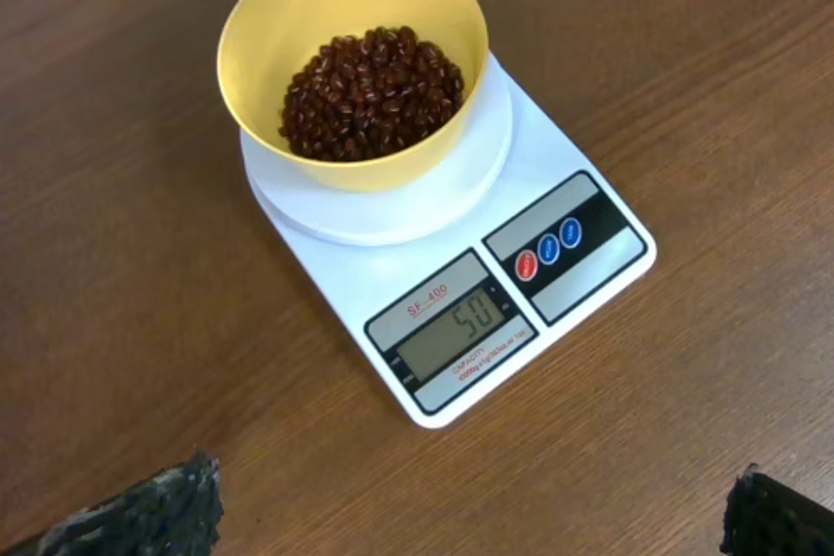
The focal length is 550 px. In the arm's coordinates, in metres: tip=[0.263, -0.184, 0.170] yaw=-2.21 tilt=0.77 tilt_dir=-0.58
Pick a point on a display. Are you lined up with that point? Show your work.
Display: at (454, 324)
Spot straight below the gripper: (497, 489)
Gap right in the picture ≈ -0.021 m
Gap up in the picture ≈ 0.077 m
Picture right, in the arm's axes = (cos(yaw), sin(yaw)) = (cos(-2.21), sin(-2.21)) = (-0.597, -0.803)
Picture up, in the arm's axes = (-sin(yaw), cos(yaw)) = (0.803, -0.597)
Move = gap right × picture right + gap up × picture up = -0.021 × (-0.597, -0.803) + 0.077 × (0.803, -0.597) = (0.074, -0.029) m
Target = tip + move = (0.263, -0.184) + (0.074, -0.029) = (0.337, -0.213) m
Length of the move = √(0.074² + (-0.029)²) = 0.079 m
Lined up (within 0.02 m)? 0.079 ≥ 0.02, so no
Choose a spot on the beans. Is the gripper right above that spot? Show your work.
Beans: at (369, 93)
Spot straight below the gripper: (497, 489)
Gap right in the picture ≈ -0.062 m
Gap up in the picture ≈ 0.186 m
Picture right, in the arm's axes = (cos(yaw), sin(yaw)) = (cos(-2.21), sin(-2.21)) = (-0.597, -0.803)
Picture up, in the arm's axes = (-sin(yaw), cos(yaw)) = (0.803, -0.597)
Move = gap right × picture right + gap up × picture up = -0.062 × (-0.597, -0.803) + 0.186 × (0.803, -0.597) = (0.186, -0.061) m
Target = tip + move = (0.263, -0.184) + (0.186, -0.061) = (0.449, -0.245) m
Length of the move = √(0.186² + (-0.061)²) = 0.196 m
Lined up (within 0.02 m)? 0.196 ≥ 0.02, so no
